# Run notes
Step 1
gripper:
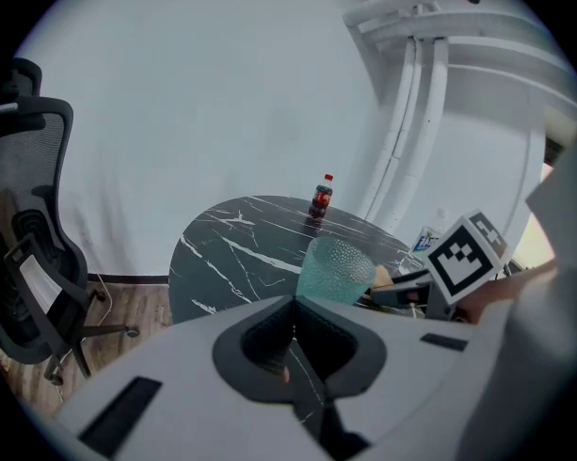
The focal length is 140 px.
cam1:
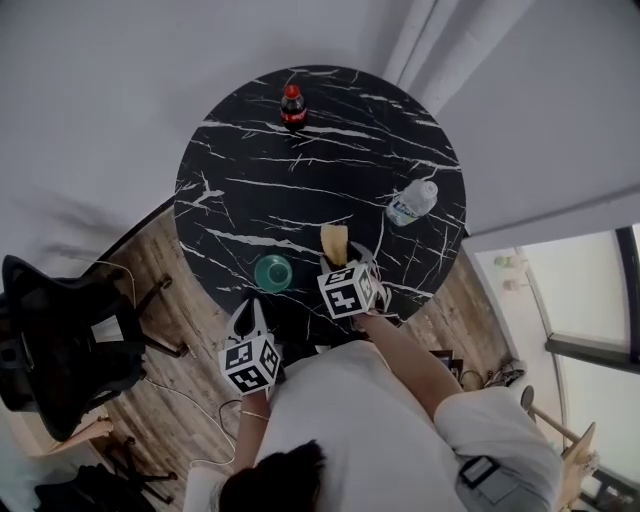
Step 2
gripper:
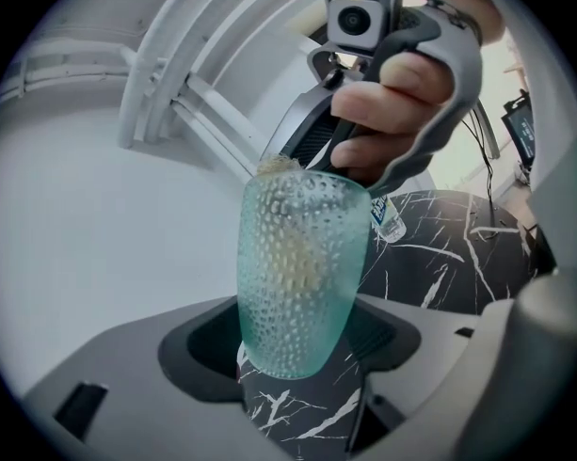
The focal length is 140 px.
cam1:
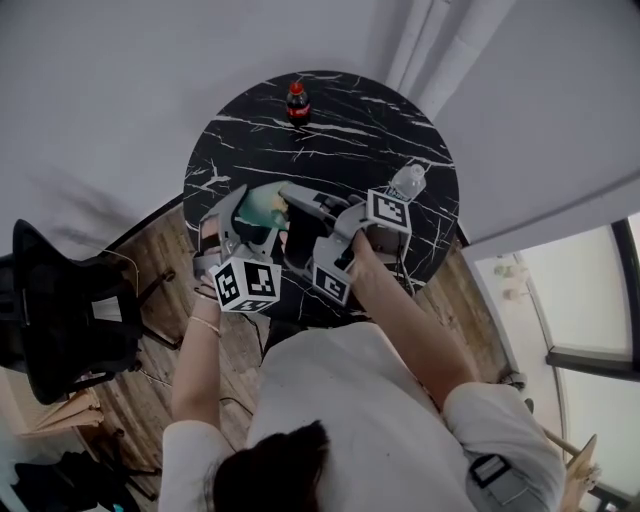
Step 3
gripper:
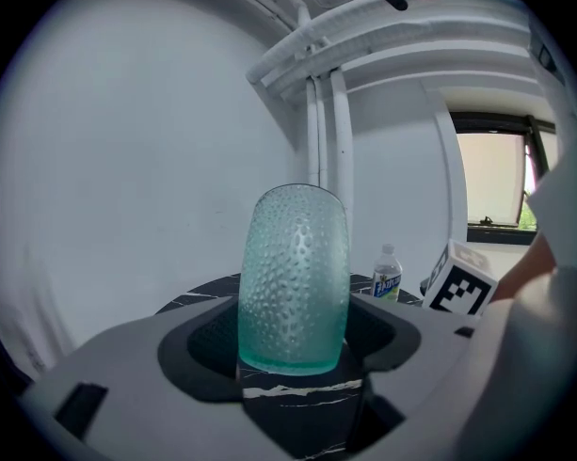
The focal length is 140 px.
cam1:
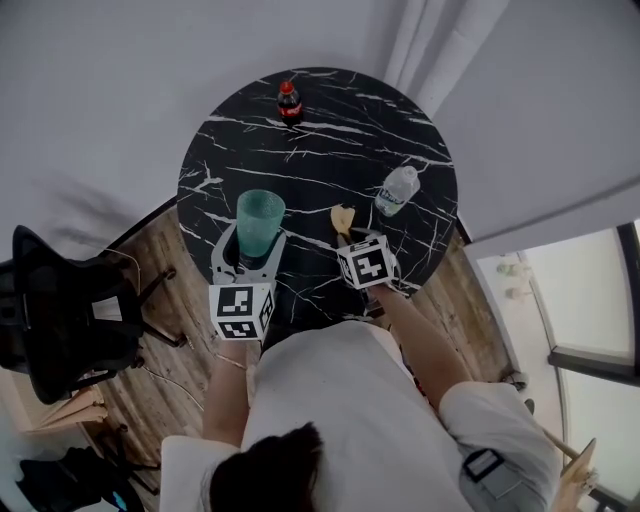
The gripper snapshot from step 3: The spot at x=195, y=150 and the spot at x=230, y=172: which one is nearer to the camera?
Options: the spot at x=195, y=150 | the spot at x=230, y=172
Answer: the spot at x=195, y=150
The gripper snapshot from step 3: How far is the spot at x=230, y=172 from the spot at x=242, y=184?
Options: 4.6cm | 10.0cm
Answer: 10.0cm
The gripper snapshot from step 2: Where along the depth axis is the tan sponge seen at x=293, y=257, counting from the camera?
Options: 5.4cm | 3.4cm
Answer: 5.4cm
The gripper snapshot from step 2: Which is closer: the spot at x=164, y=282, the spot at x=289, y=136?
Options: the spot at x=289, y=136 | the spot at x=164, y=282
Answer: the spot at x=289, y=136
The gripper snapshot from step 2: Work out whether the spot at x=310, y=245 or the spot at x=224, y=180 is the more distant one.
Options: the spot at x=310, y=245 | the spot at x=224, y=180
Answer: the spot at x=224, y=180
